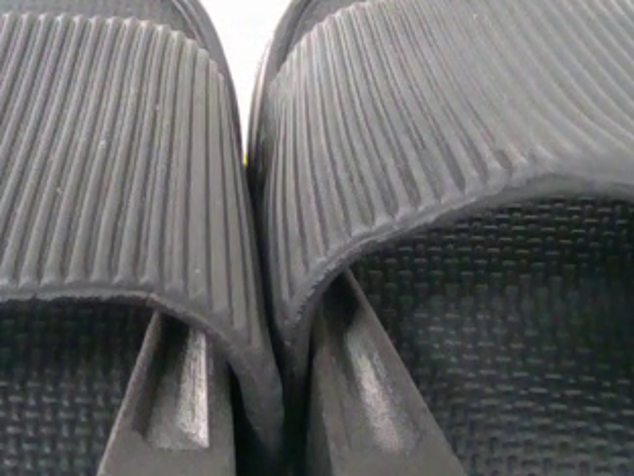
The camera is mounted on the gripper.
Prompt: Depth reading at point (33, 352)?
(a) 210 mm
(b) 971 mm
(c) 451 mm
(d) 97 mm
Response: d

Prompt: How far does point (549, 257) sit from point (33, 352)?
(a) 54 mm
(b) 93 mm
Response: b

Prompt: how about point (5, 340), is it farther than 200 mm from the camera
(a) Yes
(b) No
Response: b

